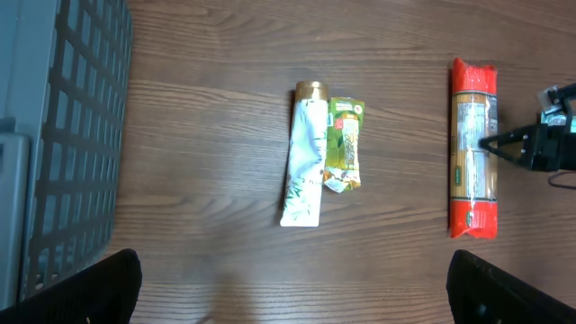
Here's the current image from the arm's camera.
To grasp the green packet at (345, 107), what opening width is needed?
42 mm
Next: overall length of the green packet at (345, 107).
139 mm
